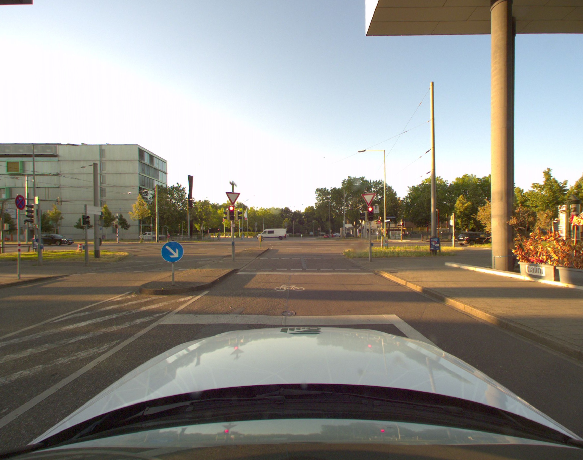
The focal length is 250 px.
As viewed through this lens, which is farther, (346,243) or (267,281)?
(346,243)

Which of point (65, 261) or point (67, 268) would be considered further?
point (65, 261)

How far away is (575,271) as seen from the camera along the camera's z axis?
5895 mm

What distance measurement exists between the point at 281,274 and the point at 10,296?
8.03 meters

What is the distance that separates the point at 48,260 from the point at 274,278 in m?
17.0

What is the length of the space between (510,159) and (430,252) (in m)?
8.79

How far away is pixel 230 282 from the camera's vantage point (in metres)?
8.12

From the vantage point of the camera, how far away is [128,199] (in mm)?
69997

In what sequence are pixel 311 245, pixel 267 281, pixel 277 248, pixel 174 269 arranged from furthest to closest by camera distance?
pixel 311 245
pixel 277 248
pixel 174 269
pixel 267 281

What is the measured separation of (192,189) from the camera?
72156mm

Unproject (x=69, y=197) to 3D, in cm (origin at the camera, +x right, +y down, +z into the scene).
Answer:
(-6161, -878, 7035)

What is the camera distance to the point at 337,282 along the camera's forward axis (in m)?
8.02

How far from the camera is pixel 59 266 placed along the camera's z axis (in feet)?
46.1

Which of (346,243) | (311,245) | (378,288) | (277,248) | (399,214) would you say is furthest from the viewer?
(399,214)

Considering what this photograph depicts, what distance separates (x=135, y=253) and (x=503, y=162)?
80.0ft

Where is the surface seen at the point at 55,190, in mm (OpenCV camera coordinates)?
(-65393, -10808, 70384)

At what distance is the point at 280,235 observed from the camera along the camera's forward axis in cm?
5631

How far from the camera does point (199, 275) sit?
875 cm

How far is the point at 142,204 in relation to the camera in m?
37.9

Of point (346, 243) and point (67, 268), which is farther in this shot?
point (346, 243)

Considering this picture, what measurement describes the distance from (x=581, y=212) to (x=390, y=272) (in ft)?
20.3

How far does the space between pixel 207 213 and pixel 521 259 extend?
205 feet

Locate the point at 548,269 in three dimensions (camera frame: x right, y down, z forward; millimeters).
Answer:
(7134, 1099, 6658)
